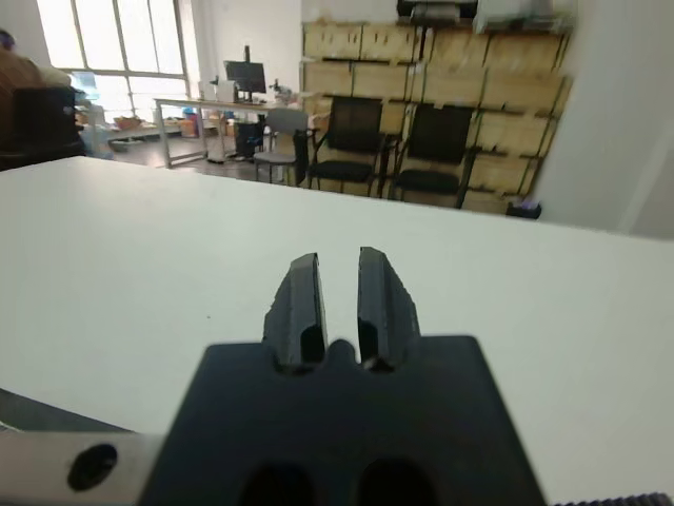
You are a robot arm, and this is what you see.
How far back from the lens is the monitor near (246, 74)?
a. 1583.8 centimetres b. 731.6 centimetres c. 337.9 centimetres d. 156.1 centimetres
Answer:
c. 337.9 centimetres
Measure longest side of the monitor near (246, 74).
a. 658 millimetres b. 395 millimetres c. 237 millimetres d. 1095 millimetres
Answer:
b. 395 millimetres
